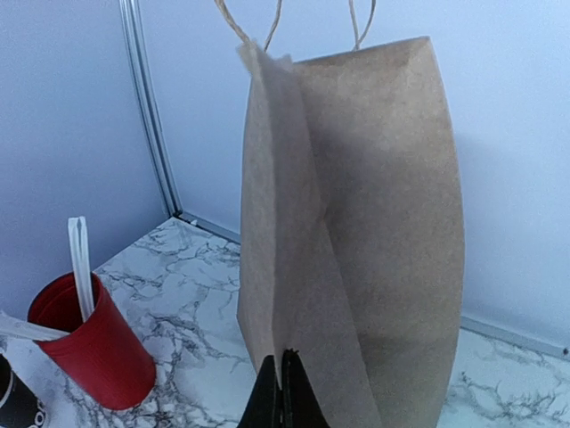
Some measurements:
Operator: Could you work out the distance between the spot at pixel (133, 36) and the spot at pixel (196, 198)? Use mm. Answer in a sentence.
Robot: Taking depth into account, the spot at pixel (133, 36) and the spot at pixel (196, 198) are 385 millimeters apart.
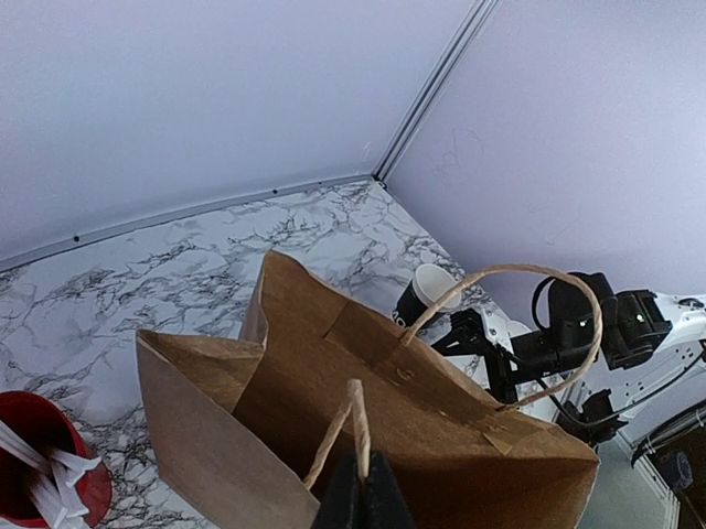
Operator: Could you work out the distance between the spot at pixel (316, 168) and the spot at pixel (482, 138)? Use mm. Answer in a sentence.
Robot: Taking depth into account, the spot at pixel (316, 168) and the spot at pixel (482, 138) are 393 millimeters apart.
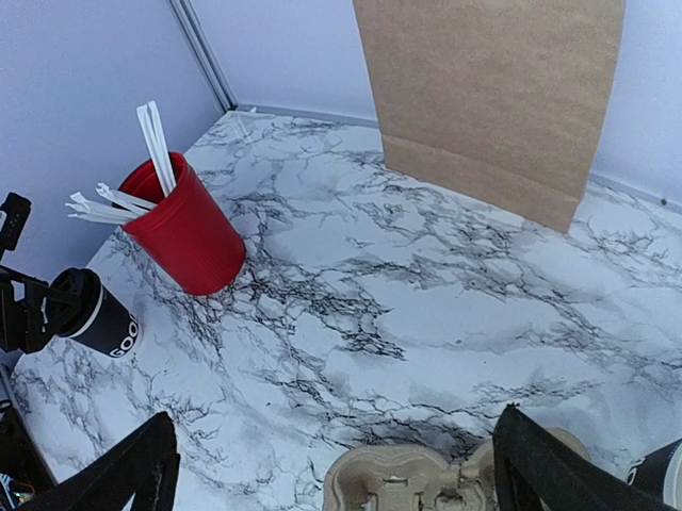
Operator: Could you work out the distance between the spot at pixel (482, 113) and the spot at pixel (424, 459)? Use mm. Answer in a sentence.
Robot: Taking depth into account, the spot at pixel (482, 113) and the spot at pixel (424, 459) are 318 millimeters apart.
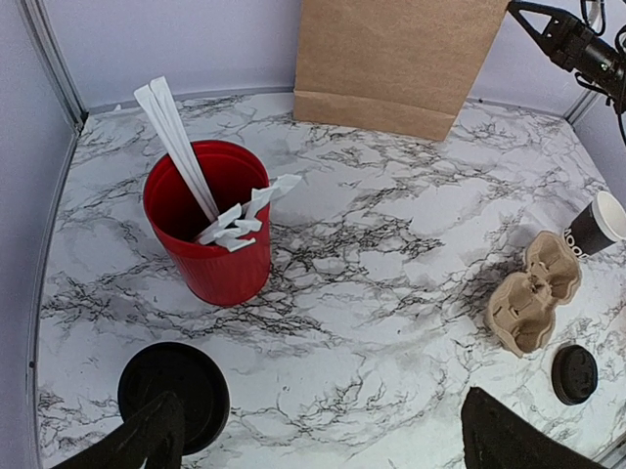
Operator: Could you work out the distance between the spot at pixel (217, 413) and the spot at pixel (385, 388)? Use mm. Answer in a sentence.
Robot: Taking depth into account, the spot at pixel (217, 413) and the spot at pixel (385, 388) are 199 millimeters apart.
